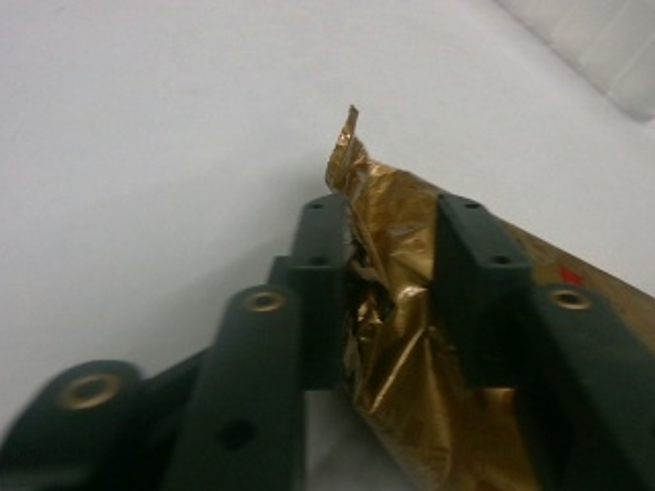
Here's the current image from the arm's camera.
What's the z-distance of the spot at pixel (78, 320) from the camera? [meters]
approximately 0.108 meters

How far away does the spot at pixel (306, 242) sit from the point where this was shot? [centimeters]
approximately 8.8 centimeters

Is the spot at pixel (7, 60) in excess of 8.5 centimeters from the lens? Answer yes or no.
yes

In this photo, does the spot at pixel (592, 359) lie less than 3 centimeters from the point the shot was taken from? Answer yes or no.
no

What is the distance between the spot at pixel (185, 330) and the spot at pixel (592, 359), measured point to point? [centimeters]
approximately 9.1 centimeters

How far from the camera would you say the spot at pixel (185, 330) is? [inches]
approximately 4.5 inches

